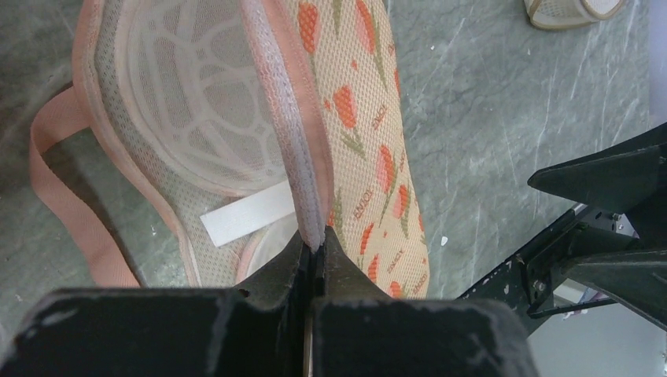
Checking: how far is the spot at pixel (528,122) from my camera right now in inches?
approx. 14.6 inches

Give me the depth of the spot at pixel (643,281). In inches, please.
approx. 6.6 inches

camera to the spot at pixel (383,125) distance pls
In inches, please.
approx. 8.1 inches

Could you work out the distance between the spot at pixel (528,122) and the spot at pixel (19,178) in inches?
approx. 17.1 inches

Is the distance from the camera to the spot at pixel (292,216) smaller than the distance from the camera to the spot at pixel (621,339)?
yes

Estimate the distance from the camera to the spot at pixel (39,155). In inches, please.
approx. 7.2 inches

